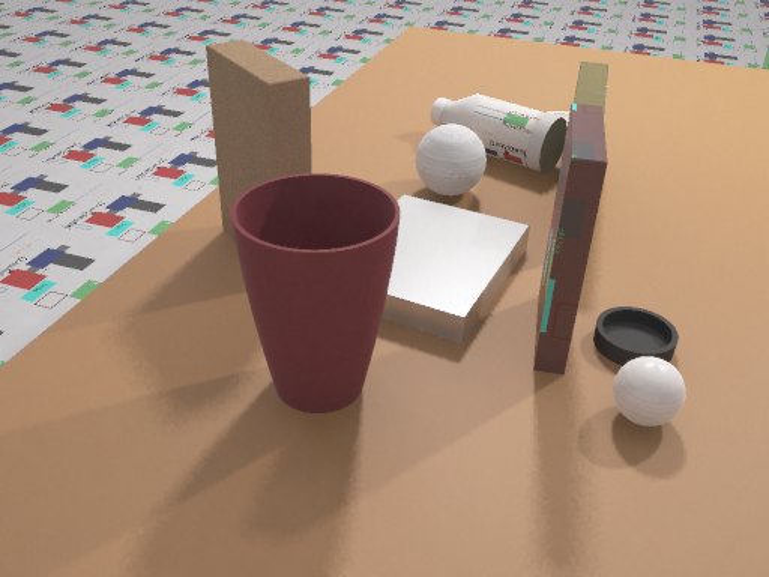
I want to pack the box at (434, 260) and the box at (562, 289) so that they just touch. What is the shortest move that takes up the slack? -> 3.0 cm.
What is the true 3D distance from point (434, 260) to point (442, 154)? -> 14.4 cm.
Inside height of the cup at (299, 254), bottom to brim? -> 12.5 cm.
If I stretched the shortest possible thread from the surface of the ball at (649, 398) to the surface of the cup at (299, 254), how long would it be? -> 15.0 cm.
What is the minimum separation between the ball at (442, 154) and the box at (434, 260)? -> 3.6 cm.
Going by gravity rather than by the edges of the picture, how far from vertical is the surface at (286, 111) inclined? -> 0°.
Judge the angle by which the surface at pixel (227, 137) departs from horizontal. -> 90°.
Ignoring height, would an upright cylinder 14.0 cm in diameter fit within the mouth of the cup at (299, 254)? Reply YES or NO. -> NO.
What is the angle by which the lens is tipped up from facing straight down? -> 57°.
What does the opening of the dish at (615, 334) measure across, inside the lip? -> 4.8 cm.
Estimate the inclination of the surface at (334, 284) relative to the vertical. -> 6°.
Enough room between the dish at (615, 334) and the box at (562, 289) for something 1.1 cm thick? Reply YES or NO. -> YES.
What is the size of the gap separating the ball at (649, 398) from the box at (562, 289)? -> 3.6 cm.
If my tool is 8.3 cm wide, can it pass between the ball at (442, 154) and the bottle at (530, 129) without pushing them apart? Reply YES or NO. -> NO.
